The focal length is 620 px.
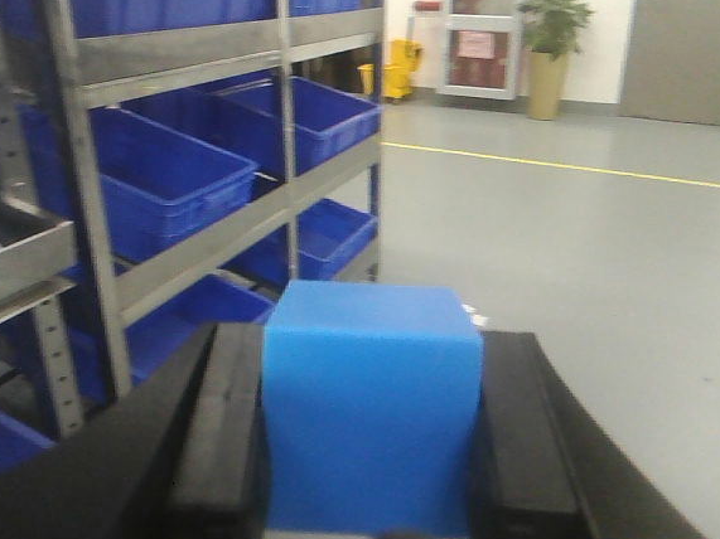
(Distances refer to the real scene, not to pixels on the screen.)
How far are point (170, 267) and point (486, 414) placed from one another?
1.131 meters

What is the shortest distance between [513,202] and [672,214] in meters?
0.845

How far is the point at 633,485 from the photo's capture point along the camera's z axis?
0.079 meters

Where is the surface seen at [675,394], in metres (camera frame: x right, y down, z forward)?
(0.990, 0.392, 2.020)

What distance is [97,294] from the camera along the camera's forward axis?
1.006 metres

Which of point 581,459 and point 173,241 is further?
point 173,241

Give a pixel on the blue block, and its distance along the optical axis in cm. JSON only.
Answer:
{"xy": [371, 404], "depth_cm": 9.8}

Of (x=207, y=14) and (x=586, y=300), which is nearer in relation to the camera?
(x=207, y=14)

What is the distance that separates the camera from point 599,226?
3.265 m

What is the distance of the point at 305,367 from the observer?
0.096 m

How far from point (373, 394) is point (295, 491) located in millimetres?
22

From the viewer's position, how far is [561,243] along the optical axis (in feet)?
9.971

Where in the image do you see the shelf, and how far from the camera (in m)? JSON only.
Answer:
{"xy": [189, 247], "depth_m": 1.190}

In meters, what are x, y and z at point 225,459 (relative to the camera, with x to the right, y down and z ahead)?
(-0.018, 0.025, 0.083)

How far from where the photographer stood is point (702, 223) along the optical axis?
3.337 m

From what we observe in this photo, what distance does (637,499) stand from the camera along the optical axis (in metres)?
0.076

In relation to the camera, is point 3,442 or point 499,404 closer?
point 499,404

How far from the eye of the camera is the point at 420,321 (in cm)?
10.0

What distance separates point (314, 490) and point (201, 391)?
2.5 centimetres
